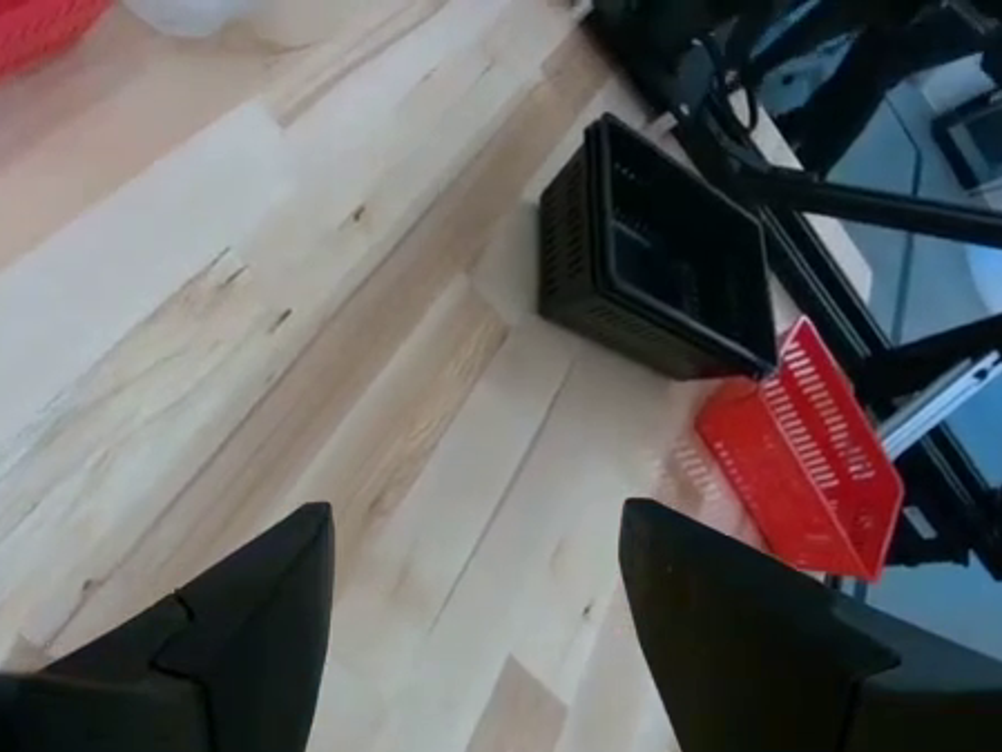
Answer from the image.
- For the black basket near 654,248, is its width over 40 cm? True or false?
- false
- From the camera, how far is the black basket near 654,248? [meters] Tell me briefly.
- The depth of the black basket near 654,248 is 0.502 m.
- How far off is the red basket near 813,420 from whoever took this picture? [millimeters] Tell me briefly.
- Measured from the camera, the red basket near 813,420 is 539 mm away.
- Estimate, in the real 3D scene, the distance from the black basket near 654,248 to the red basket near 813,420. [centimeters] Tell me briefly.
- From the black basket near 654,248 to the red basket near 813,420 it is 18.2 cm.
